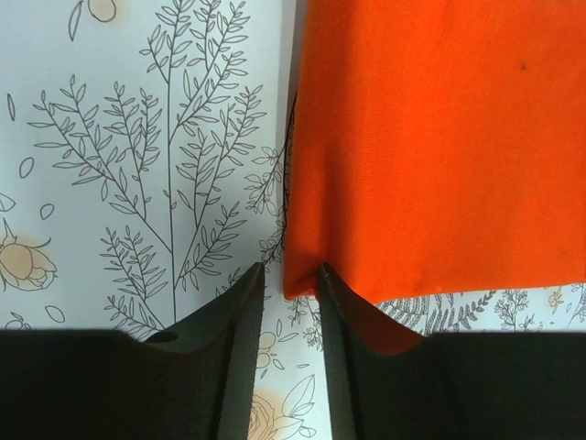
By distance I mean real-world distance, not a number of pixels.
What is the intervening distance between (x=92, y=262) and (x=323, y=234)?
0.09 metres

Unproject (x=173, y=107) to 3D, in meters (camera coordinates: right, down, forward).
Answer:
(-0.042, -0.041, 0.126)

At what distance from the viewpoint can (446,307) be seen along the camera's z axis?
19.2 cm

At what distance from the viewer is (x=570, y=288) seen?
0.22m

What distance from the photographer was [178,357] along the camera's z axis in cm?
4.4

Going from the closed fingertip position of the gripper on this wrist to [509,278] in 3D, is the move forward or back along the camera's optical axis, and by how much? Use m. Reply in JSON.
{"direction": "forward", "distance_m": 0.039}

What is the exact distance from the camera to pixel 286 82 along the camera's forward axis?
0.14 metres

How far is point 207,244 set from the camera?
143 mm

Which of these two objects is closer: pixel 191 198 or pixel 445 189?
pixel 191 198

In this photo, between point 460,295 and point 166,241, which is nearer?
point 166,241

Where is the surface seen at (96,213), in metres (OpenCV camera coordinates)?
(-0.070, -0.004, 0.128)

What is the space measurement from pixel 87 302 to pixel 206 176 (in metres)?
0.07

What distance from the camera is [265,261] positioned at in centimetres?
15.3

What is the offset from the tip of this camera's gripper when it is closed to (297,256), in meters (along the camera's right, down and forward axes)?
(0.003, -0.006, 0.001)

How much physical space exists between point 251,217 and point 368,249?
0.05 m

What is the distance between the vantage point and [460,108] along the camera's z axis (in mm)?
149

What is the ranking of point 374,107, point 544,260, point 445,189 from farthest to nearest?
1. point 544,260
2. point 445,189
3. point 374,107

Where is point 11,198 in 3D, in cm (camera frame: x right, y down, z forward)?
(-9.4, -0.9, 11.9)

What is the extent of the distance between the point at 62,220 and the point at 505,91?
182mm

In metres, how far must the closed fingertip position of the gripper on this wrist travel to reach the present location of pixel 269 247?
0.01

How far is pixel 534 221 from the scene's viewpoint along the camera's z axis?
179 millimetres

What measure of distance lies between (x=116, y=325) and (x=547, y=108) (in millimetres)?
206

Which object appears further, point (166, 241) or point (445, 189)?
point (445, 189)

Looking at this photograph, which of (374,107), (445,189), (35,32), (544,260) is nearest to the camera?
(35,32)

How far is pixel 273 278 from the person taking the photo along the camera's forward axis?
156 mm

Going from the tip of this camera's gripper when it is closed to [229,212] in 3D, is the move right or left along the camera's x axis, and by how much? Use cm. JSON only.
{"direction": "left", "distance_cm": 2.4}
